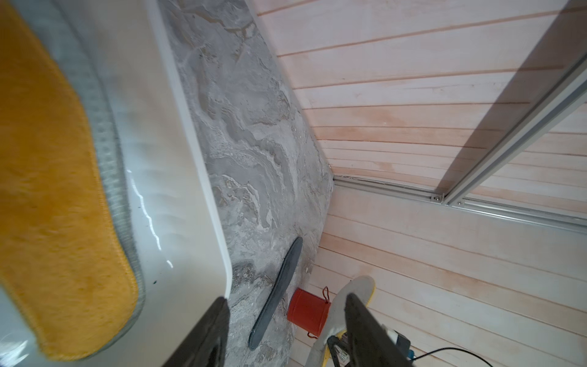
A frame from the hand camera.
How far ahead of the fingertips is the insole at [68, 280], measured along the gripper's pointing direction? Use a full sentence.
The gripper's remaining advance to be level with the insole at [68, 280] is 0.031 m.
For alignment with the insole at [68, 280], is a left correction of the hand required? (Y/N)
Y
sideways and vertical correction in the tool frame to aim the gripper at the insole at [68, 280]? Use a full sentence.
The sideways and vertical offset from the gripper's axis to the insole at [68, 280] is 0.142 m left and 0.022 m down.
